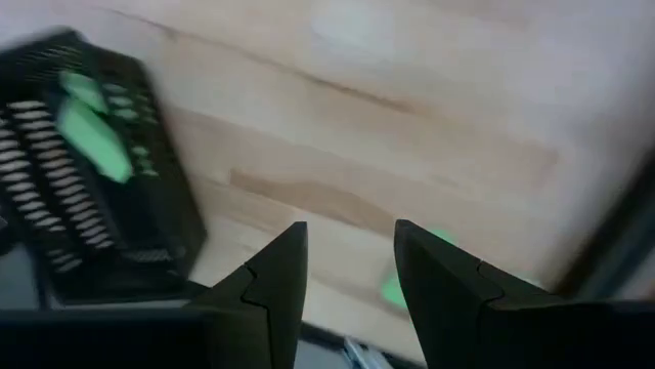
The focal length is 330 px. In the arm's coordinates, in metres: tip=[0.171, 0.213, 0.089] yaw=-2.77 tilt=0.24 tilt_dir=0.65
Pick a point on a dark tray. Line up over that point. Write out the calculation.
Dark tray: pixel (92, 175)
Going straight down, the gripper lands at: (382, 147)
Error right in the image ≈ -0.210 m
Error up in the image ≈ -0.035 m
Image right, in the arm's axes = (cos(yaw), sin(yaw)) = (cos(-2.77), sin(-2.77)) = (-0.932, -0.363)
Image up, in the arm's axes = (-sin(yaw), cos(yaw)) = (0.363, -0.932)
Move = error right * image right + error up * image up = -0.210 * (-0.932, -0.363) + (-0.035) * (0.363, -0.932) = (0.183, 0.109) m
Target = tip + move = (0.171, 0.213) + (0.183, 0.109) = (0.354, 0.322) m
Length of the move = sqrt(0.183^2 + 0.109^2) = 0.213 m
Already lined up (within 0.02 m)? 0.213 >= 0.02, so no
